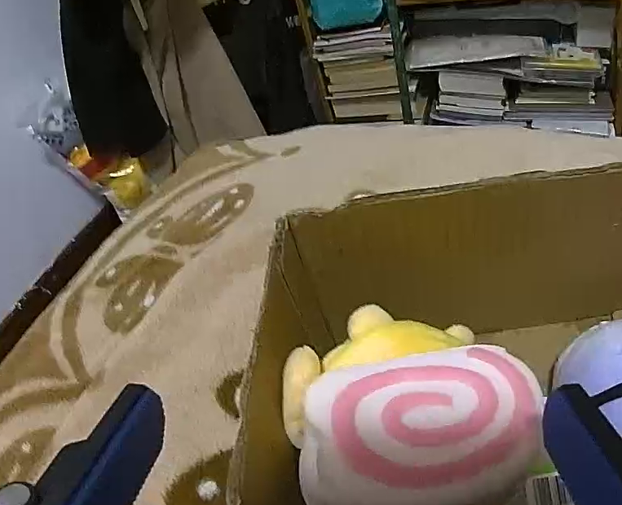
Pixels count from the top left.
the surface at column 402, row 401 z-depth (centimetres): 14.2
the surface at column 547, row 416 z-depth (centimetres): 10.5
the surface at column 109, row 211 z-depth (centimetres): 128.3
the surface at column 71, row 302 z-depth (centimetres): 43.0
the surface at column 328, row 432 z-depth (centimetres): 13.5
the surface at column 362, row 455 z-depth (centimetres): 12.9
